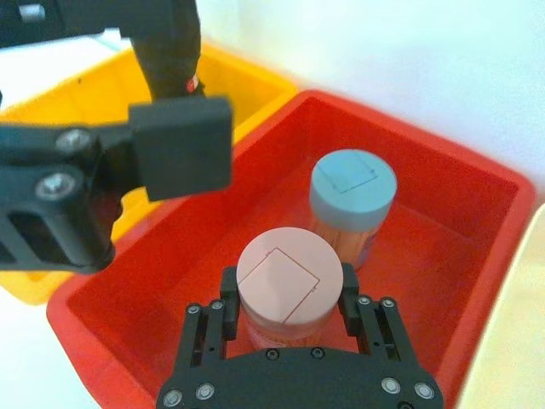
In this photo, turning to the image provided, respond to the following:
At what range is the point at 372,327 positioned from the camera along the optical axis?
135mm

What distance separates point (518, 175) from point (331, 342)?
0.165m

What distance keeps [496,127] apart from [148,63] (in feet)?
0.804

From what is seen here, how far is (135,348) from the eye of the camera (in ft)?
0.716

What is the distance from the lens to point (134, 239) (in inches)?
7.51

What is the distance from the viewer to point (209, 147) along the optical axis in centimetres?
6.2

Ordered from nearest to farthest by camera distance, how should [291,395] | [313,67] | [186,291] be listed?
[291,395] < [186,291] < [313,67]

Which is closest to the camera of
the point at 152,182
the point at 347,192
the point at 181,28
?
the point at 152,182

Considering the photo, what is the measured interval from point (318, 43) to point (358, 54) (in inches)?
1.35

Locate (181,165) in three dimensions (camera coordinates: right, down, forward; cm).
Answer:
(-1.7, -0.7, 6.3)

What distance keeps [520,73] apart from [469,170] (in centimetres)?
6.4

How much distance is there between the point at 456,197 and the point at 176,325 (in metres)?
0.221

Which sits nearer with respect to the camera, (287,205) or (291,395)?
(291,395)

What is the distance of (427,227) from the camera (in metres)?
0.274

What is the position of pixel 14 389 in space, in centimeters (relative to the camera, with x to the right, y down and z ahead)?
(-16.2, 11.7, 20.9)

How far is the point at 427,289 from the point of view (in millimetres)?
242

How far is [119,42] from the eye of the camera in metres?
0.455

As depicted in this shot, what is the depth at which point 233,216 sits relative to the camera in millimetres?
267

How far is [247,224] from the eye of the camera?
0.278 m

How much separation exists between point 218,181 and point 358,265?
19.5cm

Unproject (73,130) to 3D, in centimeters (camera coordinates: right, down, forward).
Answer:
(-3.2, -1.2, 5.4)

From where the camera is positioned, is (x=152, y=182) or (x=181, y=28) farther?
(x=181, y=28)

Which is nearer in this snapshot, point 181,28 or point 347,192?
point 347,192
